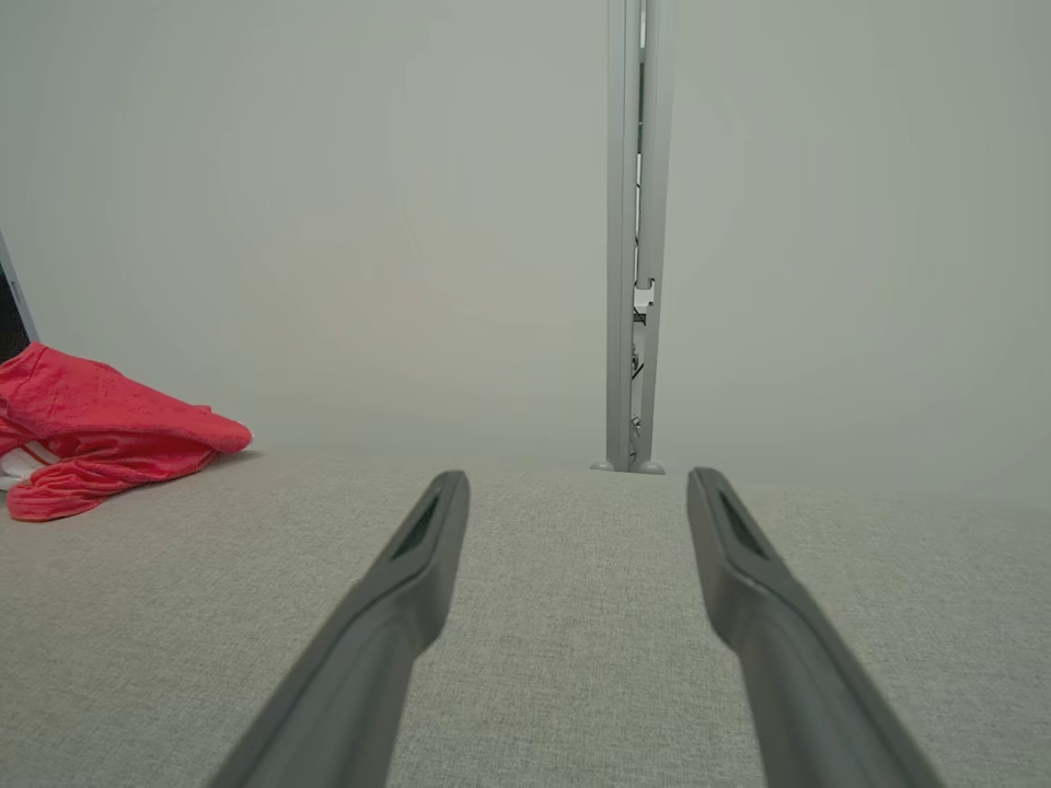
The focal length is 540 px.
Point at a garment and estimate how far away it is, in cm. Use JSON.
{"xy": [78, 433], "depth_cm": 43.1}
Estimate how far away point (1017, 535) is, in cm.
40.1
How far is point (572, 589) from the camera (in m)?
0.326
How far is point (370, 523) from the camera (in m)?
0.397
